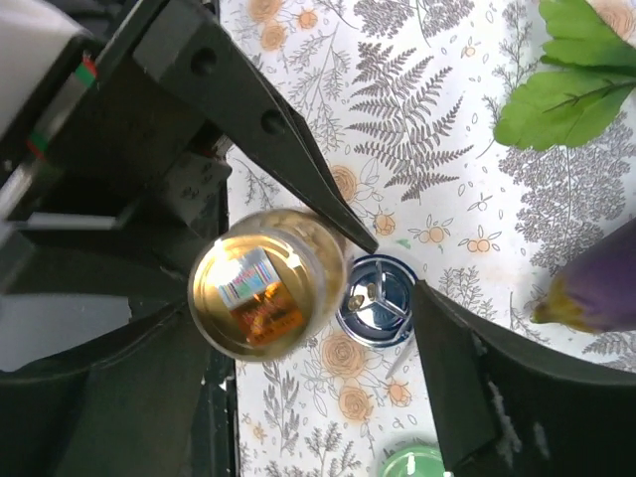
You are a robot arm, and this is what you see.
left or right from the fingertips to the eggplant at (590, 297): Right
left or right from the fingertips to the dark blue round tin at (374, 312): Right
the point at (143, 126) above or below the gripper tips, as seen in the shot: Above
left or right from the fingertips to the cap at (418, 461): Right
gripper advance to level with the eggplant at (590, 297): 2 in
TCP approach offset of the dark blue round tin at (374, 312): 3 in
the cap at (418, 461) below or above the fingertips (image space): Below
